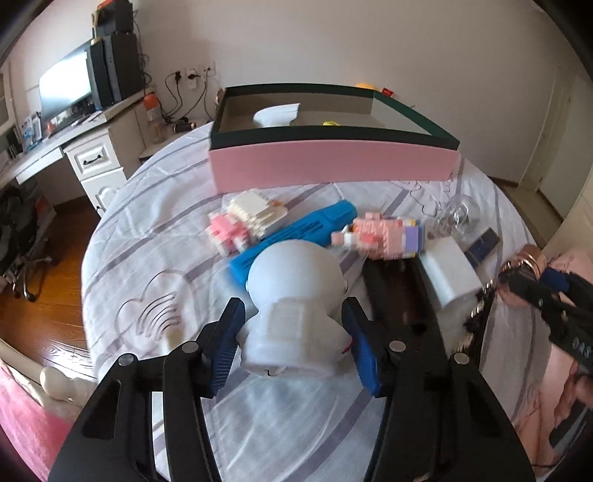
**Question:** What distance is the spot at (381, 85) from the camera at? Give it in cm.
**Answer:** 108.3 cm

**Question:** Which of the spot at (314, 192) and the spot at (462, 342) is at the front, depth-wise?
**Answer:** The spot at (462, 342)

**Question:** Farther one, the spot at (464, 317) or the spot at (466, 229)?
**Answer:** The spot at (466, 229)

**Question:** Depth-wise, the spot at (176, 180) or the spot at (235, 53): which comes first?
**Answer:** The spot at (176, 180)

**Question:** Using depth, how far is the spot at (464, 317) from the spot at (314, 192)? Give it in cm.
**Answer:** 16.4 cm

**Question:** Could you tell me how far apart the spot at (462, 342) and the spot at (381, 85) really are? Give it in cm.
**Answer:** 149.6 cm

